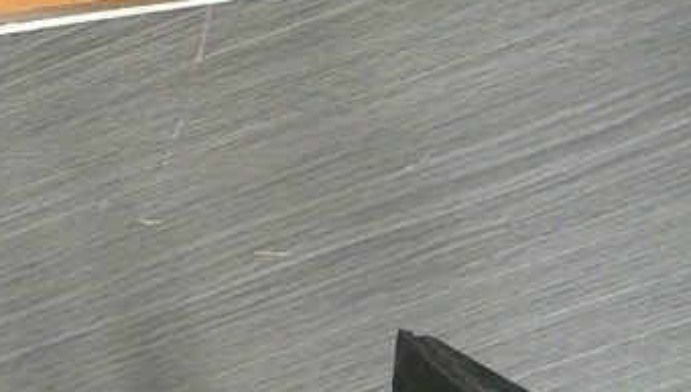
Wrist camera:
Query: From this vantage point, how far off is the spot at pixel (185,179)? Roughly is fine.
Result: 13 in.
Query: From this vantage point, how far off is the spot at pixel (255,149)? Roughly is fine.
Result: 13 in.
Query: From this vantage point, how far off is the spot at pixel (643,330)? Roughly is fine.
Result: 13 in.
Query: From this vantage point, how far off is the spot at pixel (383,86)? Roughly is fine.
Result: 14 in.
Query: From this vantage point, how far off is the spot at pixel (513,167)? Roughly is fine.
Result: 13 in.
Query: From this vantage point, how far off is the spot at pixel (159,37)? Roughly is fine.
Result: 14 in.
